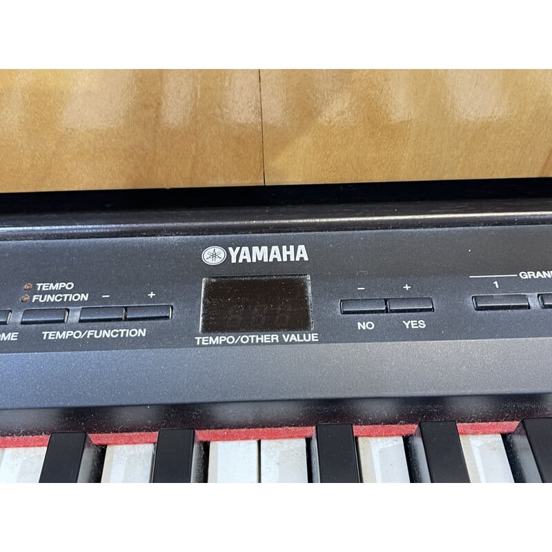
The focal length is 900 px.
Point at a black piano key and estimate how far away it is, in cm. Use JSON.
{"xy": [71, 459], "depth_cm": 23.1}
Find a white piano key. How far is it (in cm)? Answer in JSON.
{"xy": [127, 464], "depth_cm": 24.2}
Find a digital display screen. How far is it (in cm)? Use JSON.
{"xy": [255, 303], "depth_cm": 24.5}
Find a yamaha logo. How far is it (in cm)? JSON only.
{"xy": [255, 254], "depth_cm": 25.6}
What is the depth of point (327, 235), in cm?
26.0
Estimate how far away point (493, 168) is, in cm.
25.6
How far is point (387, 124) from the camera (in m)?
0.243
